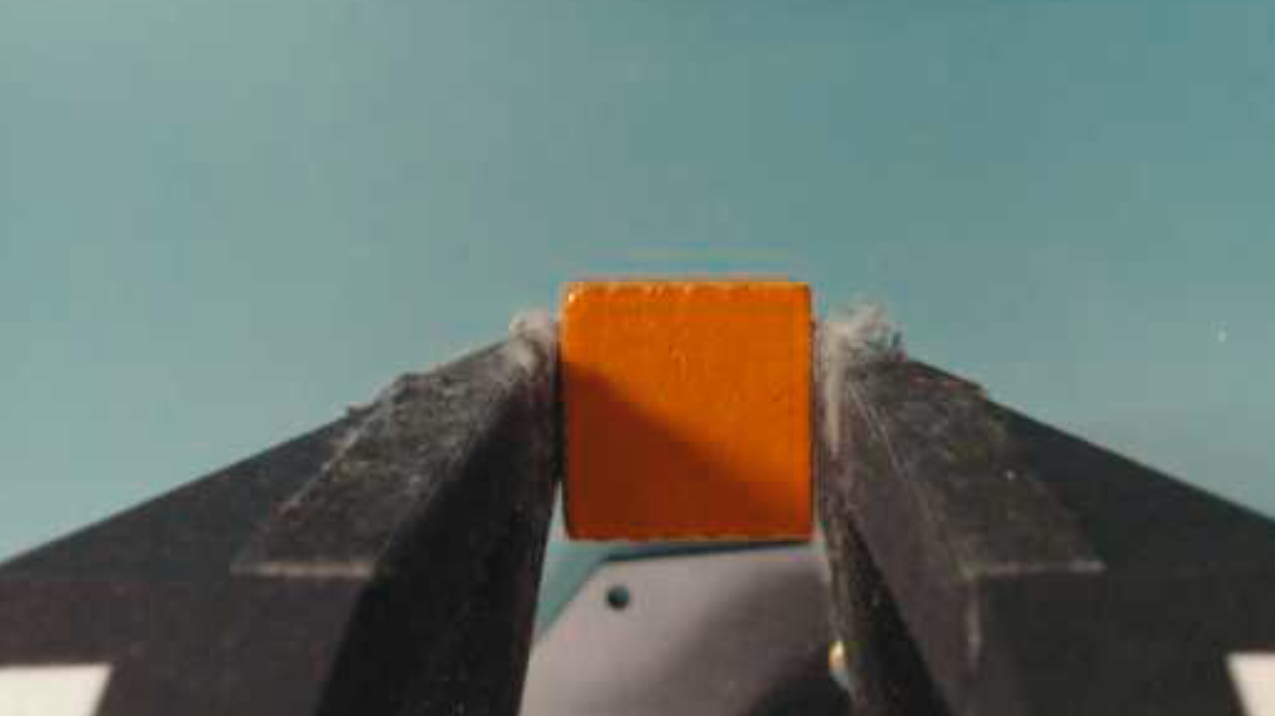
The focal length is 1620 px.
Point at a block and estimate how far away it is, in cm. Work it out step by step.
Pixel: (687, 407)
Edge pixels: (686, 280), (686, 542)
Size in the image = 542 - 280 = 262 px
Physical size ≈ 2.5 cm
Depth = focal length × physical size / size in the image = 1620 × 2.5 / 262 = 15.5 cm
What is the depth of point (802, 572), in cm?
30.9
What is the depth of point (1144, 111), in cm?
31.6
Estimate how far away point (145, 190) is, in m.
0.334
